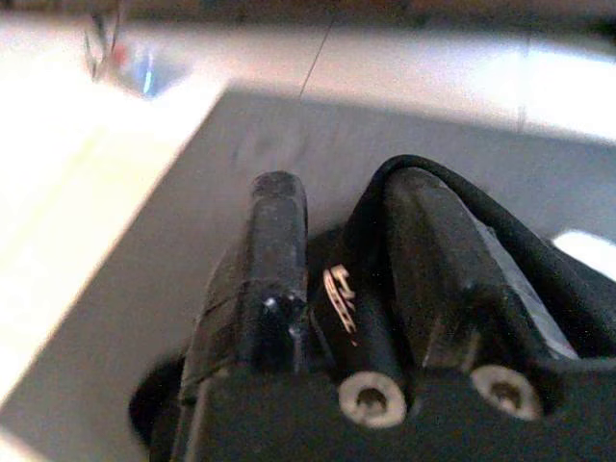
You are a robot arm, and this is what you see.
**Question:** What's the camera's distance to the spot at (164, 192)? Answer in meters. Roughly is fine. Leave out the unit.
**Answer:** 0.50

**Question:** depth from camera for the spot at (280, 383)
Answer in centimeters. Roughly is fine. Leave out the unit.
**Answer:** 6

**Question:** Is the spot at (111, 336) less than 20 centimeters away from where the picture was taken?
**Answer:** no

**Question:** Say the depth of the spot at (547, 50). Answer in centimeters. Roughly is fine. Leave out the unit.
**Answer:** 105

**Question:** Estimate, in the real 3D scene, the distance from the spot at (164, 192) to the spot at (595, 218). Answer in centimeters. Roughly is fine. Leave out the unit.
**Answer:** 48

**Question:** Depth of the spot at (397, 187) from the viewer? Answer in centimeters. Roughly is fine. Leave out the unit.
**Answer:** 9

